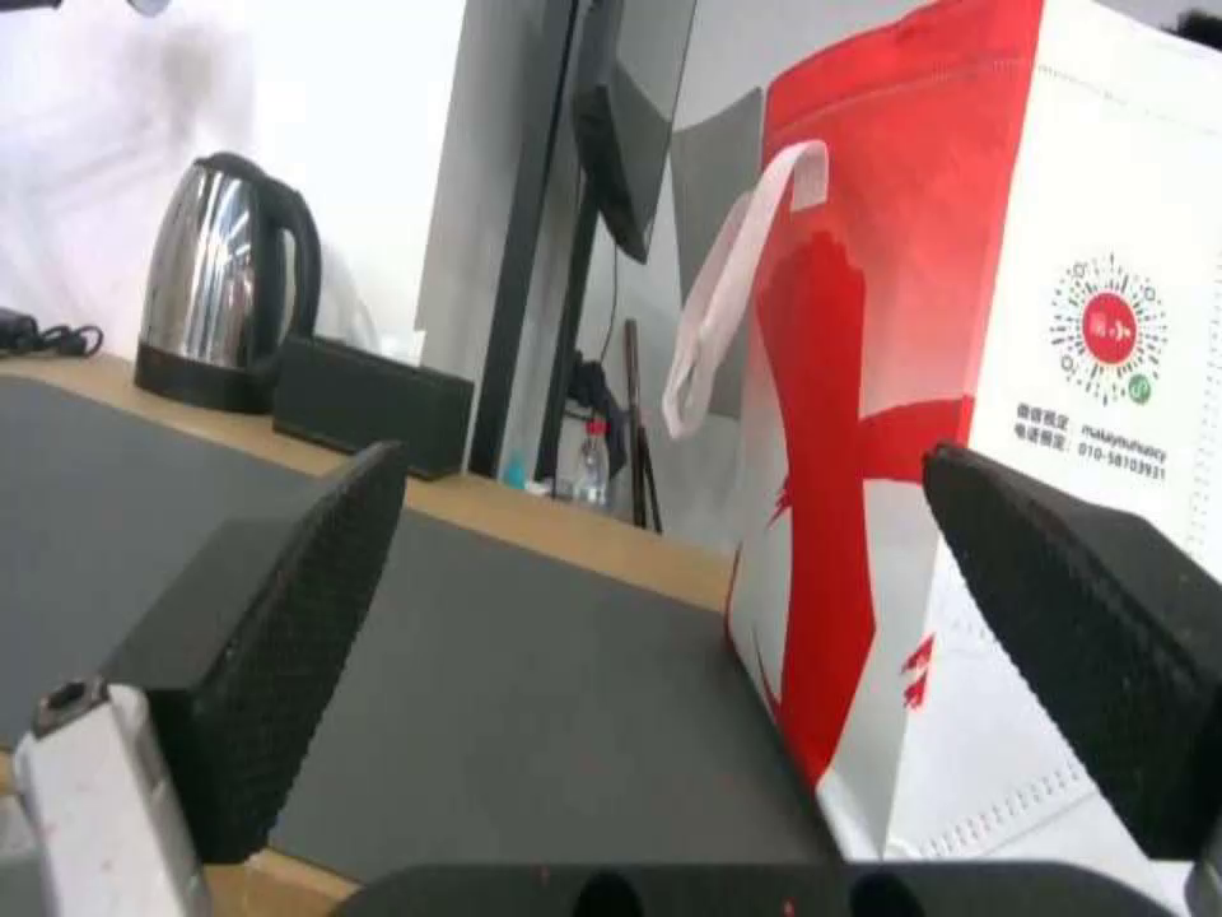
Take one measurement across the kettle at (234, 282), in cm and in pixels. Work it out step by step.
Physical size ≈ 20.2 cm
Edge pixels: (151, 269), (318, 296)
Size in the image = √((318 - 151)² + (296 - 269)²) = 169 px
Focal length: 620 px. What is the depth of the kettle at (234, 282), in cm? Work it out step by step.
Depth = focal length × physical size / size in the image = 620 × 20.2 / 169 = 74.1 cm
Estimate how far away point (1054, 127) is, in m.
0.270
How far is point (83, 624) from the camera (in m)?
0.292
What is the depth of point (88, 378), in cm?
71.9
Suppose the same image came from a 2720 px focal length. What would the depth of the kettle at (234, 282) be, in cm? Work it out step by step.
Depth = focal length × physical size / size in the image = 2720 × 20.2 / 169 = 325.1 cm
